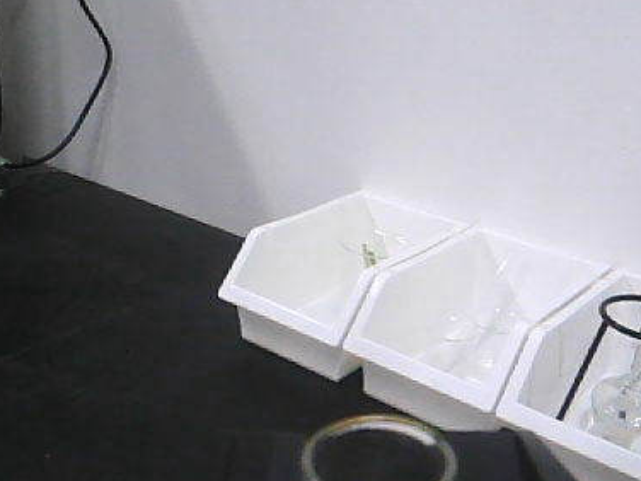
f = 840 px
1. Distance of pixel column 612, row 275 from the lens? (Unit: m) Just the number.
0.792
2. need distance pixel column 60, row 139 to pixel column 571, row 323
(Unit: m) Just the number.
0.906
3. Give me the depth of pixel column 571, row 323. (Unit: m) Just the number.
0.709
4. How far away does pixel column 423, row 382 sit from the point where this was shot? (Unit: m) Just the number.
0.704
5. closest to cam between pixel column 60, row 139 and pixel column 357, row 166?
pixel column 357, row 166
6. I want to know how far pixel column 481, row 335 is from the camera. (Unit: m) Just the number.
0.875
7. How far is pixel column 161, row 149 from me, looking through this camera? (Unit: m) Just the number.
1.196
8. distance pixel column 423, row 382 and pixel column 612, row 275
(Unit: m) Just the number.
0.229
